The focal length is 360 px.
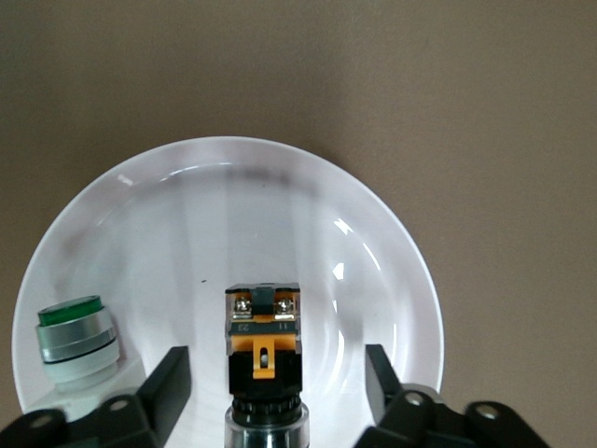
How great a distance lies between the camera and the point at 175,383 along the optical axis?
138 millimetres

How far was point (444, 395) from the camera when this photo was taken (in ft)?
0.579

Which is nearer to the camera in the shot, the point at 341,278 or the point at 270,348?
the point at 270,348

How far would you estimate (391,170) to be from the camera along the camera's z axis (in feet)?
0.552

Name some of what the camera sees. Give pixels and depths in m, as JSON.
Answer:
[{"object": "orange switch", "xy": [264, 346], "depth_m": 0.135}, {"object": "pink plate", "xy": [372, 281], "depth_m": 0.163}]

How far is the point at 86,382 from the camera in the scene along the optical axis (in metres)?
0.140

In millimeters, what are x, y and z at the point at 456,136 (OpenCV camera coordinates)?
(73, -41, 168)

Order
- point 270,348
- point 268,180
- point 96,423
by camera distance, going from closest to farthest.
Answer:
point 96,423 < point 270,348 < point 268,180

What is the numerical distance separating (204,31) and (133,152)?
0.209 feet

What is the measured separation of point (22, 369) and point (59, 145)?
9.9 cm

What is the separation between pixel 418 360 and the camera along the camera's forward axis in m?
0.162

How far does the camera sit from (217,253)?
0.532ft

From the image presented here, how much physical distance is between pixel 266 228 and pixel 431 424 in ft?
0.318

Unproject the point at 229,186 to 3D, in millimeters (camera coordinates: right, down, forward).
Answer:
(-31, -17, 157)

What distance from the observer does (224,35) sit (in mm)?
162

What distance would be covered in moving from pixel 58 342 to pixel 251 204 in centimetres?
9.2

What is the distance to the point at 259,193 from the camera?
0.518 ft

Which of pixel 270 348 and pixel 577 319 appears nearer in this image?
pixel 270 348
